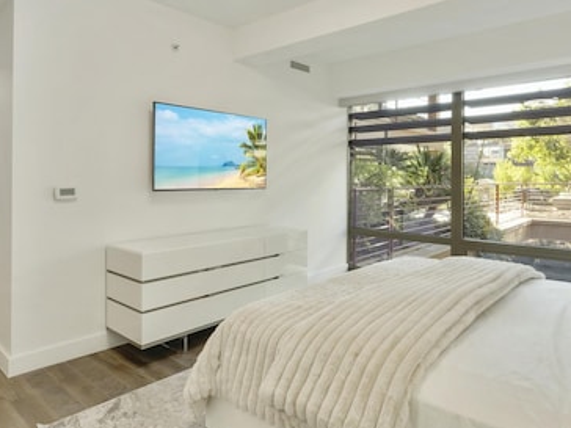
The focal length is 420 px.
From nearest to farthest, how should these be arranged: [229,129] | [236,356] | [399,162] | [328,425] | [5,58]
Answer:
[328,425], [236,356], [5,58], [229,129], [399,162]

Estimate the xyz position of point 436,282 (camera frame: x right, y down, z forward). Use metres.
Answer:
(0.79, 0.35, 2.16)

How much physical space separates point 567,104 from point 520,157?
59 cm

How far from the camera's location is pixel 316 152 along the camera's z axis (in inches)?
183

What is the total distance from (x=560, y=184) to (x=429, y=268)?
6.37ft

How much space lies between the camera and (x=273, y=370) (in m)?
1.66

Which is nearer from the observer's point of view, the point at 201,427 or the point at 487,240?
the point at 201,427

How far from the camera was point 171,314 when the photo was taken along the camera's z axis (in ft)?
9.64

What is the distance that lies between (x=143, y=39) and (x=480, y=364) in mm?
3062

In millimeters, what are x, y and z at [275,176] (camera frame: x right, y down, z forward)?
(-92, -408, 4274)

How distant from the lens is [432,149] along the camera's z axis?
14.2ft

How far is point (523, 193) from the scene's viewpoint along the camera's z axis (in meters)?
3.75

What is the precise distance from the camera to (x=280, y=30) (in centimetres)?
334

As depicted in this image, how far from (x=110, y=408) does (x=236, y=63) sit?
2855 mm

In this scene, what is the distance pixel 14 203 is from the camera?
269 centimetres

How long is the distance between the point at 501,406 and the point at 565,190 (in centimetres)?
297

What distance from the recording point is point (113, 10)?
9.70ft

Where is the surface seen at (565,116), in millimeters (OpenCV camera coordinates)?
(2443, -854, 3425)

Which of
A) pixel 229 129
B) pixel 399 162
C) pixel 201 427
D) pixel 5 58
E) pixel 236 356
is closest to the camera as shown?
pixel 236 356

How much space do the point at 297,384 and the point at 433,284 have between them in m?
0.94

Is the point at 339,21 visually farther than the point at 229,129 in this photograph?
No

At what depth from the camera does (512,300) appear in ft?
7.00

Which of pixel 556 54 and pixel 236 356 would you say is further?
pixel 556 54
